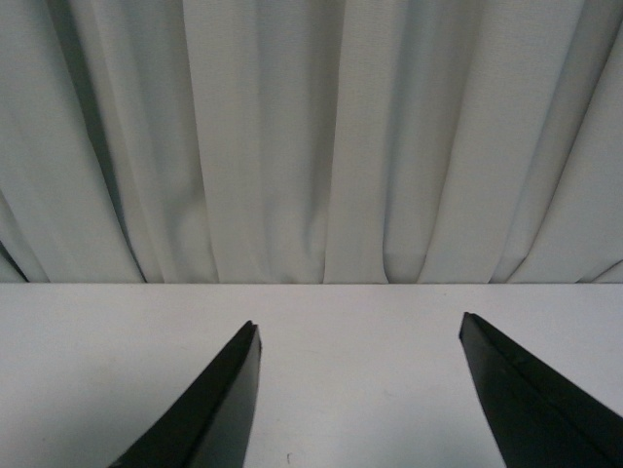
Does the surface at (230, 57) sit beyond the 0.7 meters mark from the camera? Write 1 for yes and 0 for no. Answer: 0
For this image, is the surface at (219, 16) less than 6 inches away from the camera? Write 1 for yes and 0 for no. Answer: 0
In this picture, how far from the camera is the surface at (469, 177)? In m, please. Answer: The surface at (469, 177) sits about 0.418 meters away.
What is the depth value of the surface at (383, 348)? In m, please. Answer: Looks like 0.450 meters.
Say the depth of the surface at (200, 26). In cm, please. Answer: The depth is 34.3 centimeters.
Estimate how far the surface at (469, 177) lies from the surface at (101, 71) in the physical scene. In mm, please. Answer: Roughly 400 millimeters in a straight line.
